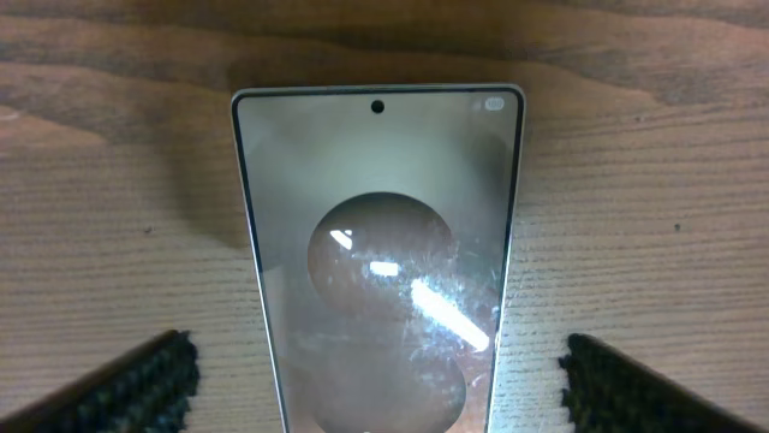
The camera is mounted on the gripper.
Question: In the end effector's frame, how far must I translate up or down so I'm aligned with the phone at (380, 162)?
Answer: up 0.037 m

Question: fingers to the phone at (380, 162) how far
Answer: around 0.052 m

